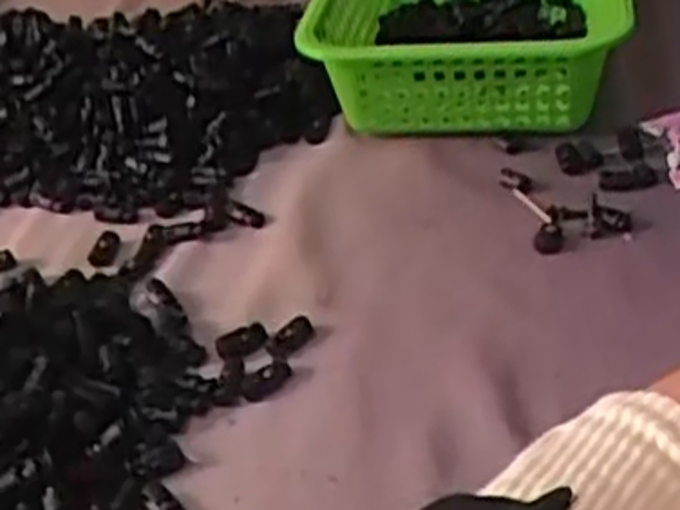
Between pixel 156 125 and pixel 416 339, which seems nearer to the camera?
pixel 416 339

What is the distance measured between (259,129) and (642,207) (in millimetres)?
274

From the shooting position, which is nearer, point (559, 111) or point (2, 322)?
point (2, 322)

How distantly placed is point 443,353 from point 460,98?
237mm

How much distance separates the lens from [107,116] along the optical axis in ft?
2.548

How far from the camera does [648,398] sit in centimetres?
32.2

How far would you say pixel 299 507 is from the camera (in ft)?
1.646

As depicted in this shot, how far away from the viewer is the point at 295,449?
52.7cm

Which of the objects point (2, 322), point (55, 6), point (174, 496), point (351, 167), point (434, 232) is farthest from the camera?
point (55, 6)

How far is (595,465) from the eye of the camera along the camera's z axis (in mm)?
298

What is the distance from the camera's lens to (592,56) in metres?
0.691

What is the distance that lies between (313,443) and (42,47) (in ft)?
1.379

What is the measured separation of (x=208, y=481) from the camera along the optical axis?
517mm

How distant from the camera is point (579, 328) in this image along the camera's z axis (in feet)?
1.887

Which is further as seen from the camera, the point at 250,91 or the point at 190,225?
the point at 250,91

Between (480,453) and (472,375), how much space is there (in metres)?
0.046

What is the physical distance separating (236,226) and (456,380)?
203 millimetres

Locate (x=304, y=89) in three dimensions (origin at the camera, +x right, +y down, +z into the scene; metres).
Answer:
(-0.026, -0.122, 0.805)

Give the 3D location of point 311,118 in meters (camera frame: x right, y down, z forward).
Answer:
(-0.020, -0.099, 0.787)

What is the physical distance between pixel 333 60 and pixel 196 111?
4.93 inches

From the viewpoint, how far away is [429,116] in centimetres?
76.6

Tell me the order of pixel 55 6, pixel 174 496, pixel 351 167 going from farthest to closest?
1. pixel 55 6
2. pixel 351 167
3. pixel 174 496

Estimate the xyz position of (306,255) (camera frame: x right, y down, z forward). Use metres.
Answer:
(-0.020, 0.001, 0.661)
